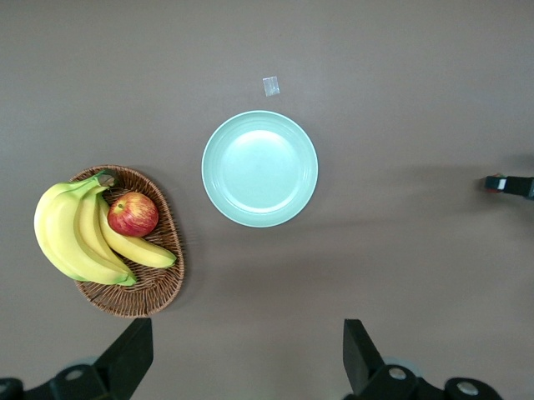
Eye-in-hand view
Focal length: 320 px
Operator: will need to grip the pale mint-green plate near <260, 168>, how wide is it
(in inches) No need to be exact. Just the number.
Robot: 8
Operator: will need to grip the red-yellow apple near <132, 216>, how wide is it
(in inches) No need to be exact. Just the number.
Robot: 3
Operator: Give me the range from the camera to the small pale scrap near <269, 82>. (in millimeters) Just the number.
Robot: 550
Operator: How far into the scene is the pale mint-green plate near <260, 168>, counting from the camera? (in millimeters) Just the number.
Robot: 568
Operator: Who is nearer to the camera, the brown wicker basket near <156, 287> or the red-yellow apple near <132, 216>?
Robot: red-yellow apple
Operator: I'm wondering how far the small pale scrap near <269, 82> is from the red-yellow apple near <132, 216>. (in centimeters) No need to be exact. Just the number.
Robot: 32
